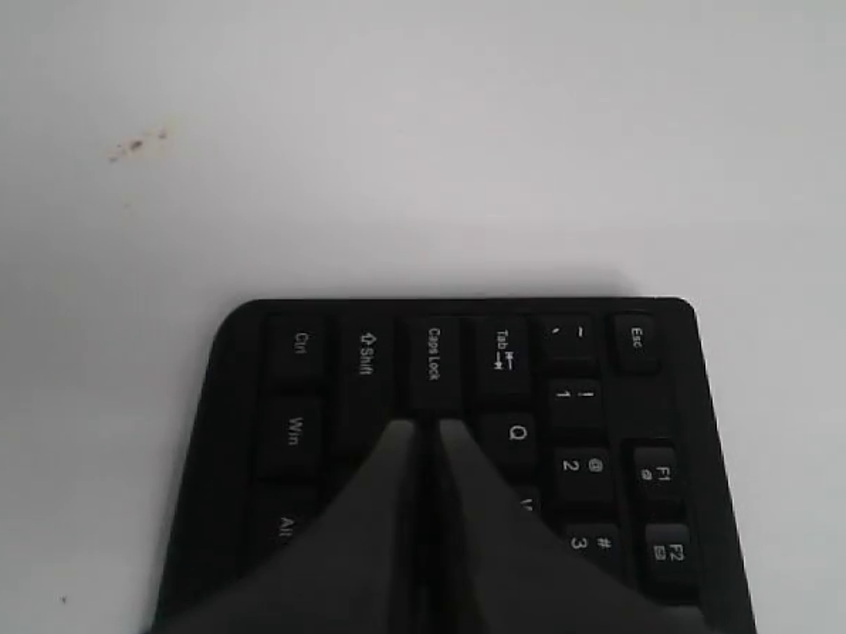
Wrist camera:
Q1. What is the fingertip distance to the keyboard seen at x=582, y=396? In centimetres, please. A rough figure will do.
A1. 8 centimetres

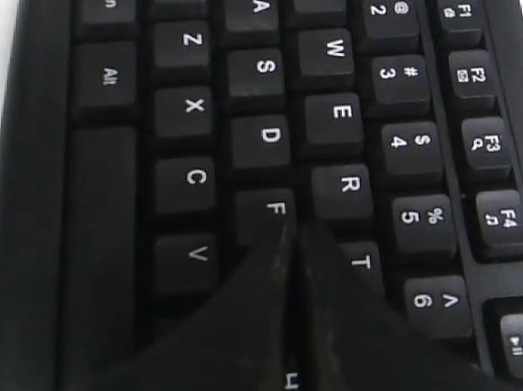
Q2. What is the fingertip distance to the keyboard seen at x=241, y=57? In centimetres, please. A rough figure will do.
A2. 6 centimetres

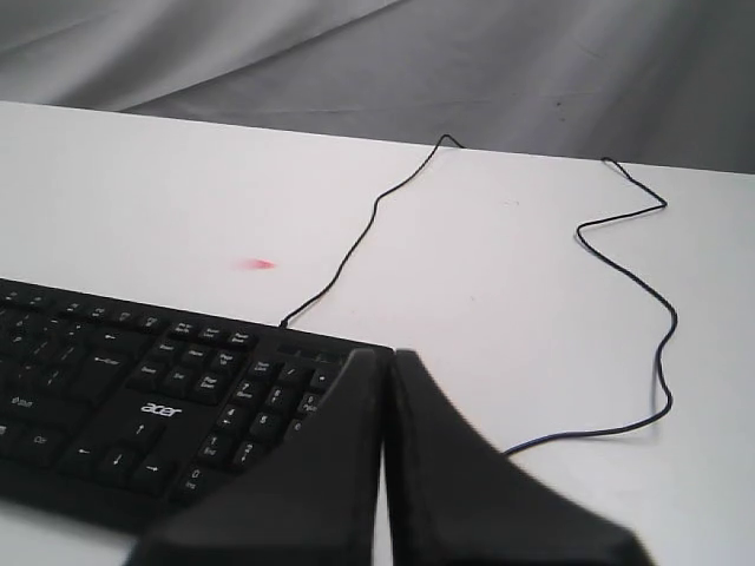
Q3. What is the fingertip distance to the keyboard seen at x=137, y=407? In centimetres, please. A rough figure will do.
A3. 24 centimetres

